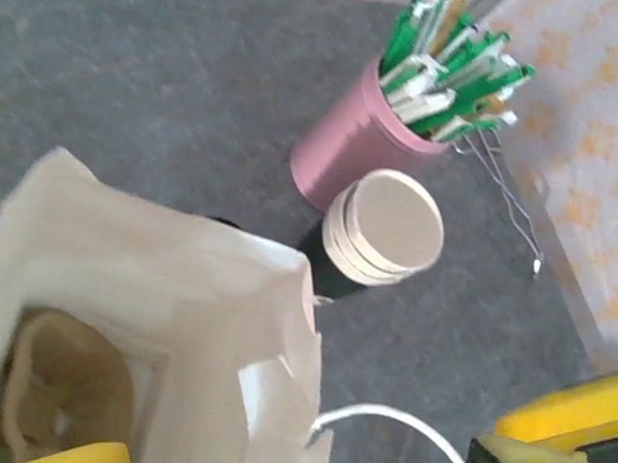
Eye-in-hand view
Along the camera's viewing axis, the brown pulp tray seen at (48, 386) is 39 centimeters out.
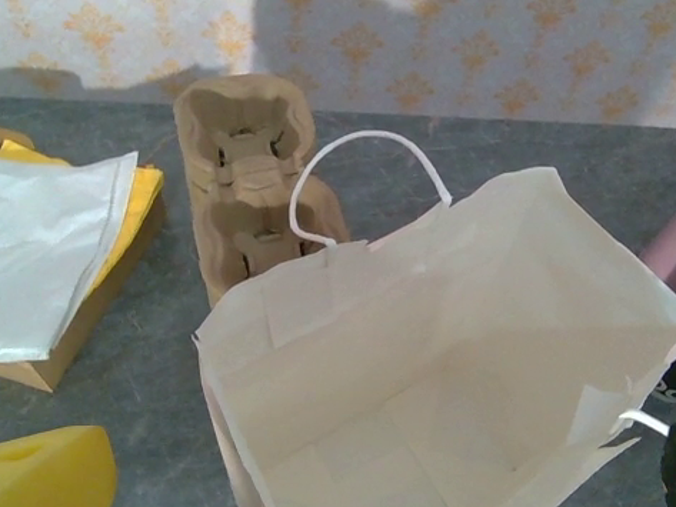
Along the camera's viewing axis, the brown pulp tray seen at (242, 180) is 43 centimeters out.
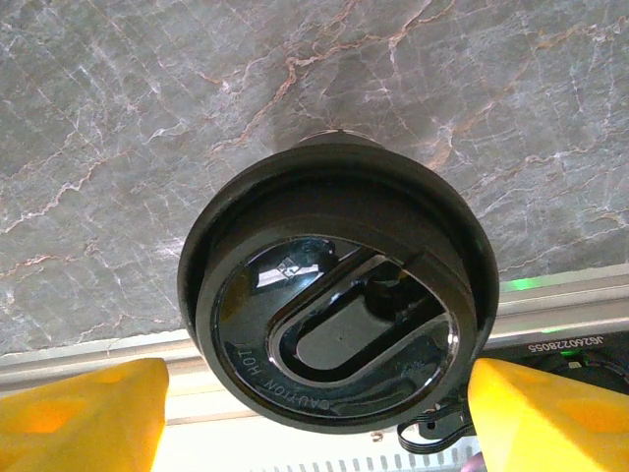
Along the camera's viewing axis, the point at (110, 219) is 22 centimeters out.
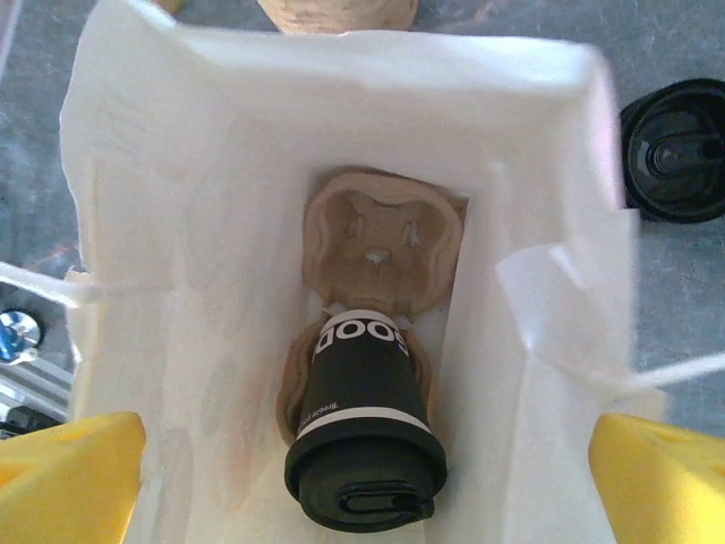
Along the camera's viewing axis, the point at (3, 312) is 44 centimeters out.
